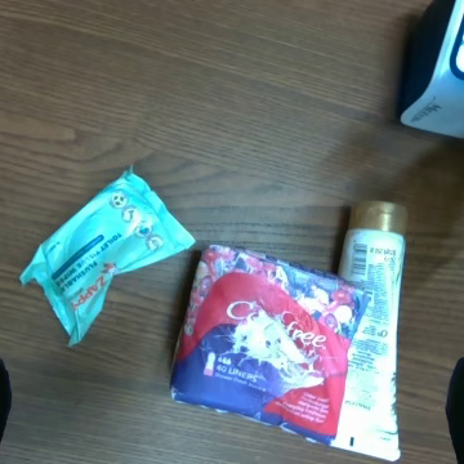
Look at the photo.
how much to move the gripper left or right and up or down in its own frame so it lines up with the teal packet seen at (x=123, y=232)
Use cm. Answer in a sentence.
The in-plane displacement from the gripper axis to the teal packet seen at (x=123, y=232) amounts to 7.6 centimetres left and 7.2 centimetres down.
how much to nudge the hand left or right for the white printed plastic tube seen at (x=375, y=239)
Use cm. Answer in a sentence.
With respect to the gripper tips, the lateral displacement of the white printed plastic tube seen at (x=375, y=239) is 12.7 centimetres right.
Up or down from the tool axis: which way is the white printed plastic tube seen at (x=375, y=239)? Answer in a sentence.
For pointing at the white printed plastic tube seen at (x=375, y=239), the required vertical shift in the gripper's own frame is down.
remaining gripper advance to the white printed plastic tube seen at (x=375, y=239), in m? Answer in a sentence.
The gripper's remaining advance to be level with the white printed plastic tube seen at (x=375, y=239) is 0.233 metres.
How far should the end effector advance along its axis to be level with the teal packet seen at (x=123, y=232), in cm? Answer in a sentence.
Along the gripper's pointing direction, the teal packet seen at (x=123, y=232) lies ahead of the fingertips by 22.6 centimetres.
